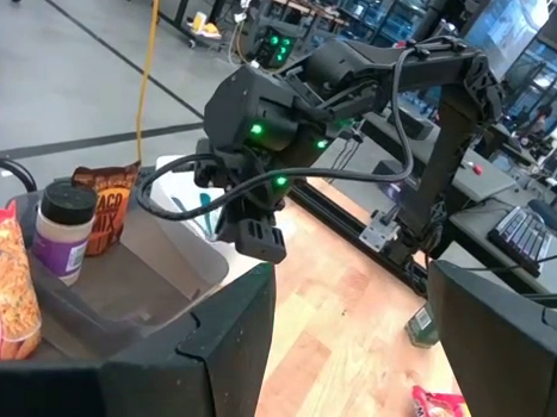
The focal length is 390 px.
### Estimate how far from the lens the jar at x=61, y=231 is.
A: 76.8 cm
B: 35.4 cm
B

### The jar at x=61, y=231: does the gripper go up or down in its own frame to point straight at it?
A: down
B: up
A

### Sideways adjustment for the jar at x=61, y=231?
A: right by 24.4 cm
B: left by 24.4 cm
B

